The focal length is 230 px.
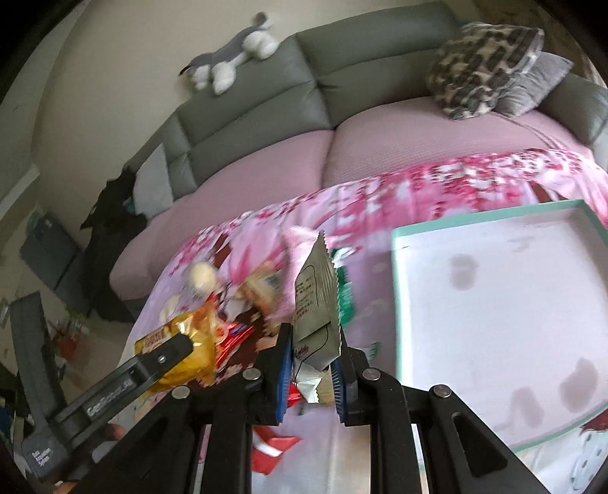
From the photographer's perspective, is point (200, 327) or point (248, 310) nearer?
point (200, 327)

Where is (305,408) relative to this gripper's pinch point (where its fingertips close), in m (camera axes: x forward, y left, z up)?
(0.061, 0.004, -0.093)

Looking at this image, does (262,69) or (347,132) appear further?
(262,69)

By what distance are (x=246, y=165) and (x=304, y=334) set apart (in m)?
0.872

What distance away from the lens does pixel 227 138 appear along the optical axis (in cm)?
95.0

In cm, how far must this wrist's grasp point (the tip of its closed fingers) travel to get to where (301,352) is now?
3.1

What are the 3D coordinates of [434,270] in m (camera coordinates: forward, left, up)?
(0.218, -0.132, -0.003)

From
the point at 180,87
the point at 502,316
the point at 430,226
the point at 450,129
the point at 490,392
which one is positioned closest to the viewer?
the point at 490,392

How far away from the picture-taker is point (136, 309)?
1.130 m

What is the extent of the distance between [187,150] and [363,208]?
1230 mm

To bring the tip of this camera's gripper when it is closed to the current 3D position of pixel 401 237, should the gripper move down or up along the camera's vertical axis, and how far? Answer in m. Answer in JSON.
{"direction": "up", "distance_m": 0.070}

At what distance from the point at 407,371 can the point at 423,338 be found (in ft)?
0.109

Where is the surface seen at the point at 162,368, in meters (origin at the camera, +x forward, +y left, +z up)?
(0.123, 0.096, -0.066)

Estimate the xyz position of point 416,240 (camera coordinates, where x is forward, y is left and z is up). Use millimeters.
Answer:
(242, -121, 31)

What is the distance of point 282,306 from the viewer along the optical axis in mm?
222

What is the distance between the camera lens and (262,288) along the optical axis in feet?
0.865

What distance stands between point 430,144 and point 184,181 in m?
1.219

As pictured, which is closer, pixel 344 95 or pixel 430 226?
pixel 430 226

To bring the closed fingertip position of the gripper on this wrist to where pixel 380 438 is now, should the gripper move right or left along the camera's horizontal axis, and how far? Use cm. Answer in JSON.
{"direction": "right", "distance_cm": 1.8}

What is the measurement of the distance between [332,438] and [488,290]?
0.196m

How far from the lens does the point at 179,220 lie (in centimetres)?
78.8

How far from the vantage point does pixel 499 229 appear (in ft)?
0.648

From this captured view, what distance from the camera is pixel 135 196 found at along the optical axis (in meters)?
1.131

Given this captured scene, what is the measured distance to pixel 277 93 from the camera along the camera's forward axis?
2.675ft

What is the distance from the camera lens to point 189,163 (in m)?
1.094

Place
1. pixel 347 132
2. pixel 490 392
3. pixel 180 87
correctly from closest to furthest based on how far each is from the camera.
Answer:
pixel 490 392 < pixel 347 132 < pixel 180 87

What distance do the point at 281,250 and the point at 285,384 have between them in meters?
0.294
